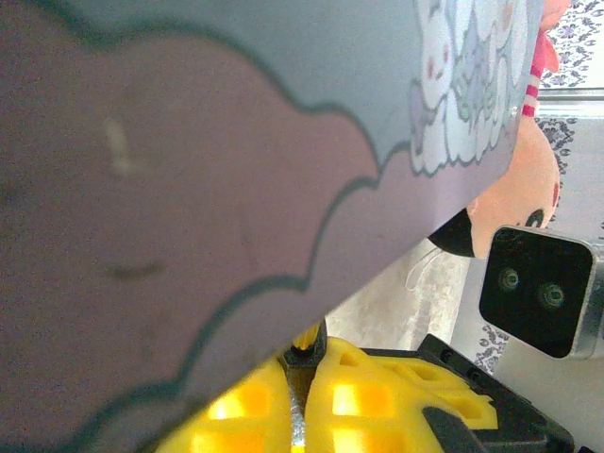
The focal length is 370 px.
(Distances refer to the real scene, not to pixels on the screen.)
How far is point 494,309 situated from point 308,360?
10.2 centimetres

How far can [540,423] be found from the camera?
0.113 metres

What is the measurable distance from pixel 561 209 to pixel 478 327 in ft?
0.810

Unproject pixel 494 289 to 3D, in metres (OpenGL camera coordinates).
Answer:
(0.082, -0.024, -0.151)

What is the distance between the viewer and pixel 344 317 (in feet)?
0.736

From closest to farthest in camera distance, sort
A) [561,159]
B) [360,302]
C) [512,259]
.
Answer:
[512,259], [360,302], [561,159]

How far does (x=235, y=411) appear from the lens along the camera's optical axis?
6.7 cm

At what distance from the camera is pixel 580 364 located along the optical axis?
0.406ft

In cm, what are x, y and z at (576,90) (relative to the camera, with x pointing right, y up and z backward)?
(48.0, 23.9, -62.8)

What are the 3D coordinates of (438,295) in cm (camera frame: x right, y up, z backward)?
(17.1, -8.0, -44.5)

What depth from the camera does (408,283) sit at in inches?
12.80

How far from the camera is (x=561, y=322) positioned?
125 mm

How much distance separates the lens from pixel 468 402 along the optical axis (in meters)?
0.115

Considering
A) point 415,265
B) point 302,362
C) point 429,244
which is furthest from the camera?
point 429,244

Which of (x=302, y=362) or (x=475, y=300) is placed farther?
(x=475, y=300)

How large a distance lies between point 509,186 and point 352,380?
20.6 centimetres

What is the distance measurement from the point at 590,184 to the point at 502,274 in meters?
0.629

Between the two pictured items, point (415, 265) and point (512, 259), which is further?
point (415, 265)

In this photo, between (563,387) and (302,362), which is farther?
(563,387)

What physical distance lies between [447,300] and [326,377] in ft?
1.589

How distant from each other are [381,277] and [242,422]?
8.55 inches

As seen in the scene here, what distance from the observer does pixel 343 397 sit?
0.229 feet

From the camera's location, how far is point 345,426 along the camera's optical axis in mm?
60
